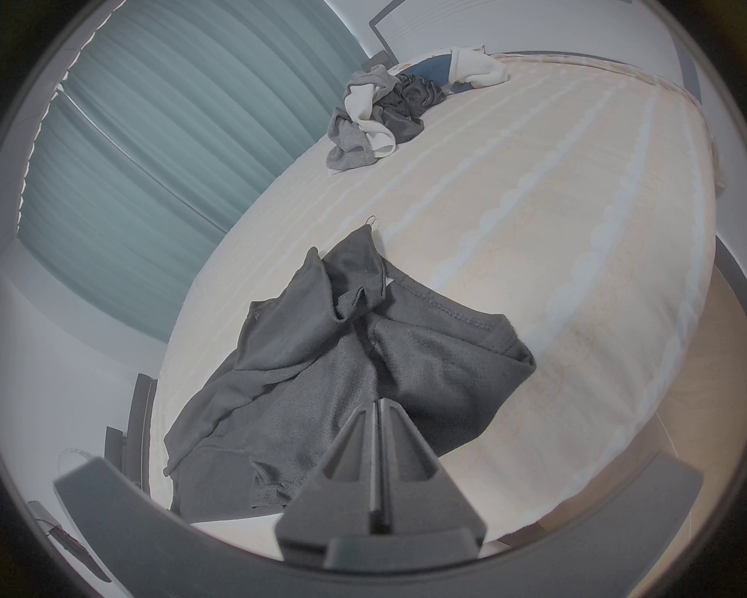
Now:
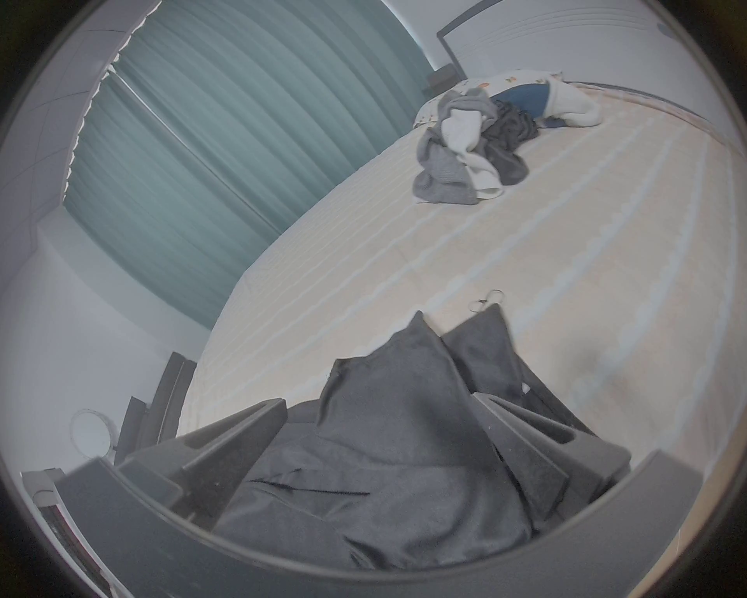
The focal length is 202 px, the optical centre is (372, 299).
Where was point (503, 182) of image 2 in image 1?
[398, 141]
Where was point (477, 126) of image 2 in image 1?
[370, 96]
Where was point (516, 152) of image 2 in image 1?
[419, 117]
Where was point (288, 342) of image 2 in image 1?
[226, 314]
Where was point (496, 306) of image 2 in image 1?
[367, 226]
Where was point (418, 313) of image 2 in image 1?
[311, 249]
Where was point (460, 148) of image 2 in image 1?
[356, 118]
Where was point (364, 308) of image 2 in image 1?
[280, 264]
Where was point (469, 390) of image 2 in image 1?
[340, 292]
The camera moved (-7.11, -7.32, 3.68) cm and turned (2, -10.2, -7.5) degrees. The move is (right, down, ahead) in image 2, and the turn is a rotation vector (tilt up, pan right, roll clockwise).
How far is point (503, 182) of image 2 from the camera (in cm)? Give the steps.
Match in image 1: (398, 141)
Lens distortion: too large to triangulate
Depth: about 25.5 cm
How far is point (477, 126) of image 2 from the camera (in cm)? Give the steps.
Match in image 1: (370, 96)
Lens distortion: too large to triangulate
Depth: about 22.1 cm
